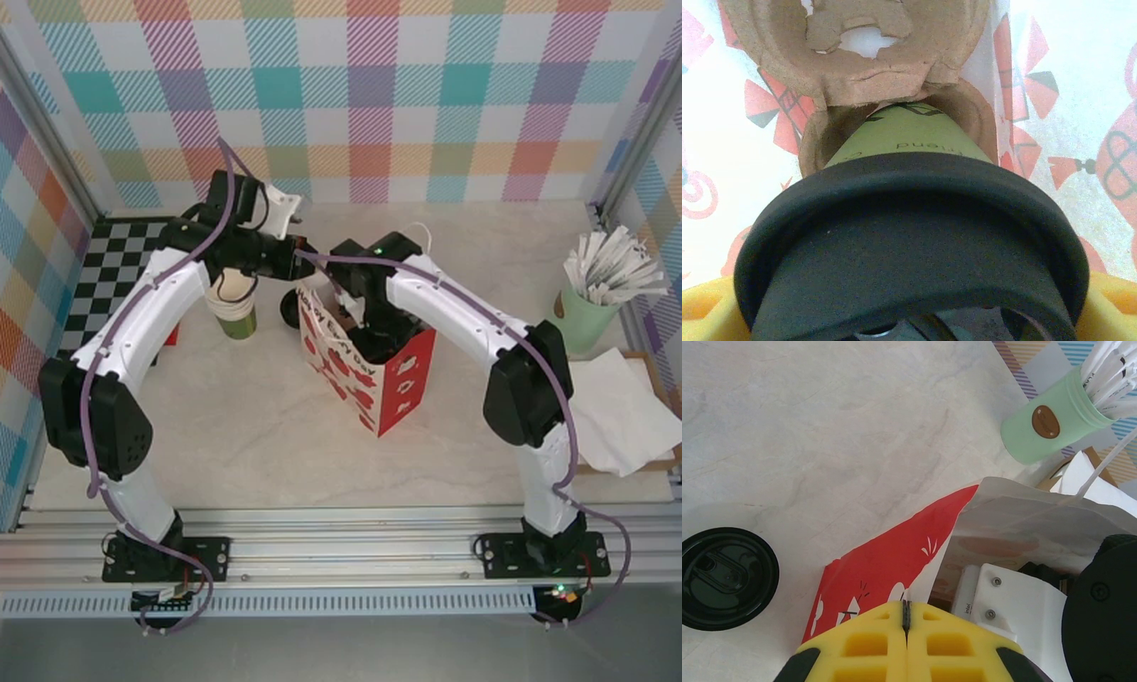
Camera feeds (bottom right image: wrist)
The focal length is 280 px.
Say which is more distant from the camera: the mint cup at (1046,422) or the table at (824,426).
The mint cup.
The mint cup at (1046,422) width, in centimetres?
About 9.6 centimeters.
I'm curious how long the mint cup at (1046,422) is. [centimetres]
About 15.2 centimeters.
